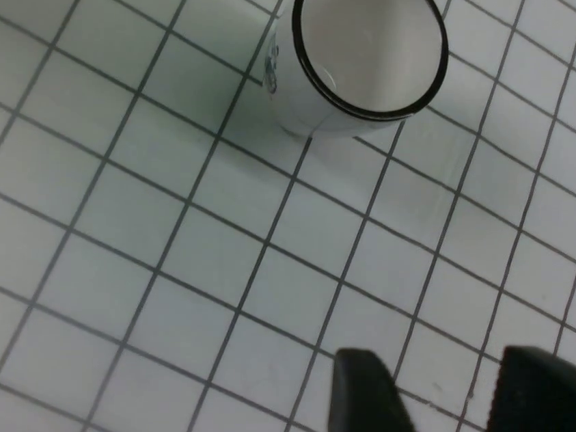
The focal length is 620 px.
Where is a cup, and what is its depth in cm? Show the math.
Pixel: (358, 44)
Endpoints: (266, 56), (447, 56)
Size in pixels = 447 − 266 = 181 px
Actual size ≈ 8.3 cm
Distance from the camera = focal length × actual size ÷ size in pixels = 620 × 8.3 ÷ 181 = 28.4 cm
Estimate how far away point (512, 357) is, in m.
0.104
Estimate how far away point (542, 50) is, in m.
0.406
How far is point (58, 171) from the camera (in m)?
0.305
